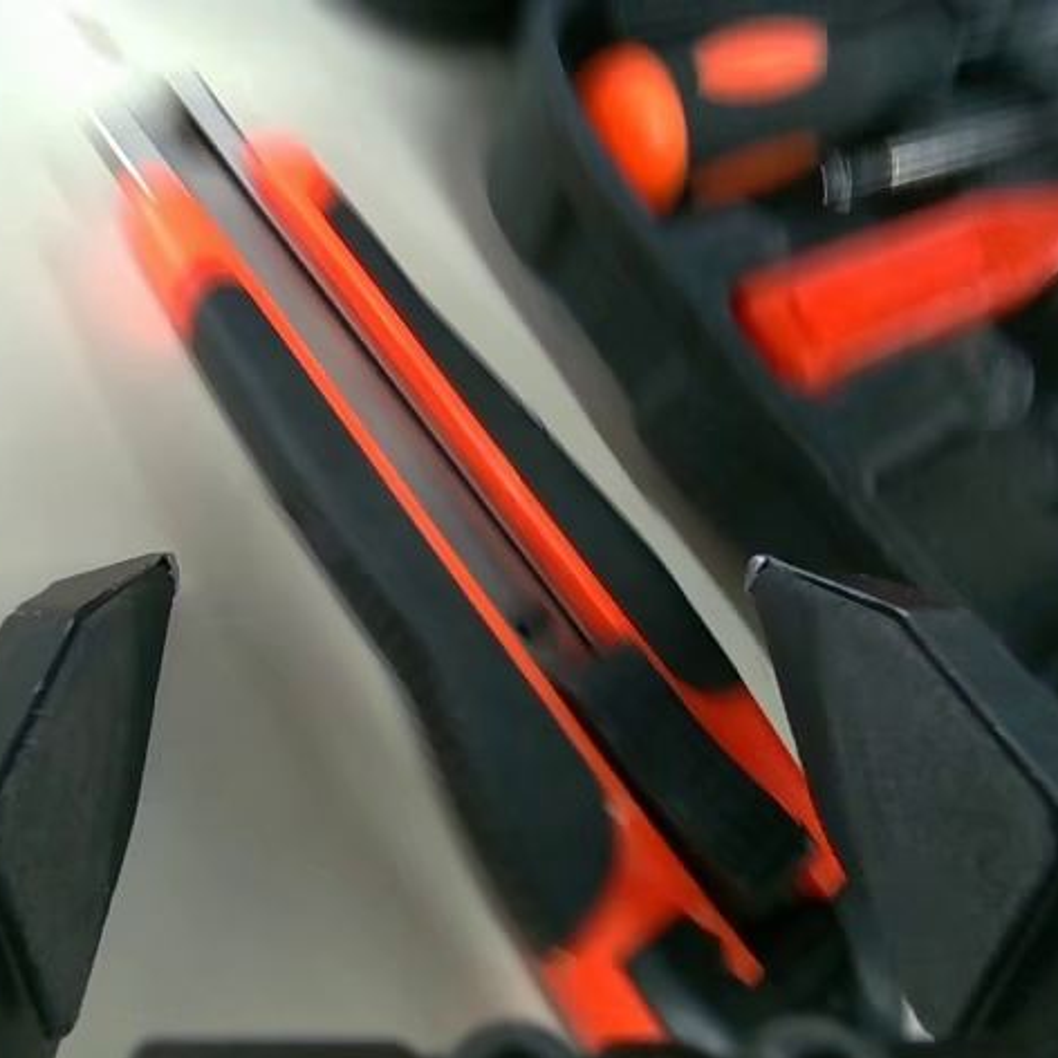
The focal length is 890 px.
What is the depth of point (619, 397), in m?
0.136
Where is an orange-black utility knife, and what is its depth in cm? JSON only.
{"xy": [633, 801], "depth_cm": 9.6}
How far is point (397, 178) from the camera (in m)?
0.141
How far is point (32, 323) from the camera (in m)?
0.117
